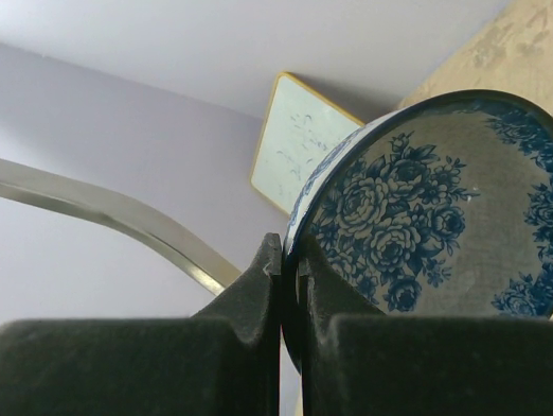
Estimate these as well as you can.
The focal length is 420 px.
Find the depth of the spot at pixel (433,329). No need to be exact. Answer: 3 cm
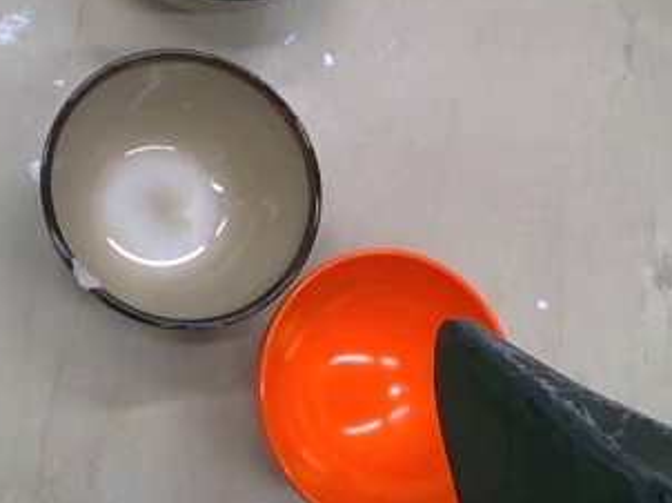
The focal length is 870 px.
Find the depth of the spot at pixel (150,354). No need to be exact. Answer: 37 cm
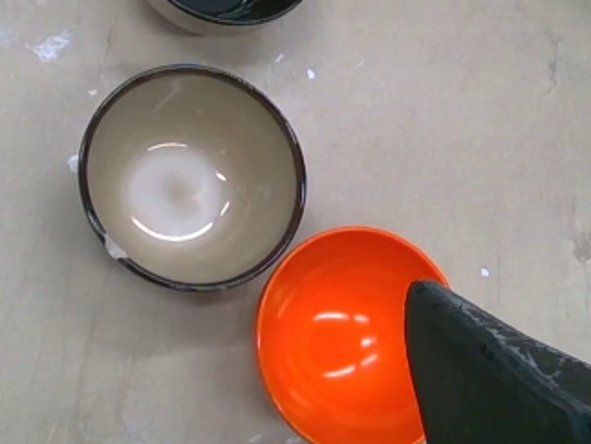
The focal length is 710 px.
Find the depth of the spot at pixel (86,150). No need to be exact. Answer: 32 cm
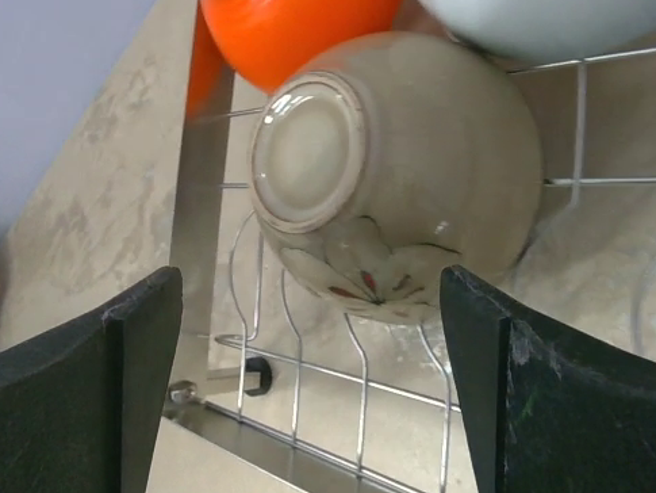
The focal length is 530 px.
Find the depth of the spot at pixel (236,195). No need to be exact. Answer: 36 cm
